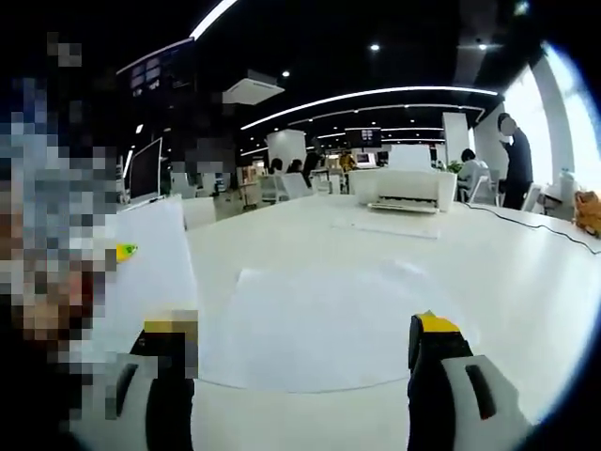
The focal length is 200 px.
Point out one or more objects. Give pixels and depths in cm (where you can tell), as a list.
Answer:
- white printer (406,189): 66.7 cm
- cable (532,226)
- white table (525,282)
- flat sheet (328,315): 20.7 cm

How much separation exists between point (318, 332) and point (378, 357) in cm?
6.8

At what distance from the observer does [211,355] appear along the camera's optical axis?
0.15 metres

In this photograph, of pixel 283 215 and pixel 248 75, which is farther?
pixel 248 75

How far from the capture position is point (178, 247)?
271mm

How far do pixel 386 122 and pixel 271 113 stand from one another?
11.540ft

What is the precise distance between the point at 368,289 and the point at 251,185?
538.5cm

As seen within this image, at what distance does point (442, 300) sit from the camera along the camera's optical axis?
0.618ft

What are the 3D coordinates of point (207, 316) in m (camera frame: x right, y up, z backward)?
(-0.119, -0.111, -0.212)

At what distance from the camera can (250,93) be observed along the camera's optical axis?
2.82 meters

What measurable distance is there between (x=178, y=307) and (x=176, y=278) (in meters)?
0.05

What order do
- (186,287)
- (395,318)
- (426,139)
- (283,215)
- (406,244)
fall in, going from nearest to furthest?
(395,318), (186,287), (406,244), (283,215), (426,139)

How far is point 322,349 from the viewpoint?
15.8cm

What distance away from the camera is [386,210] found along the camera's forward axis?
654 millimetres

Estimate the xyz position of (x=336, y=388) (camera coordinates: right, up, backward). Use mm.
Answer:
(28, -126, -115)

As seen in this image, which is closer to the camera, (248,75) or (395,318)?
(395,318)

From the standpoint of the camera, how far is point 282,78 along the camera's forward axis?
2754mm

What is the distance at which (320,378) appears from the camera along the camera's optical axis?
0.419 ft
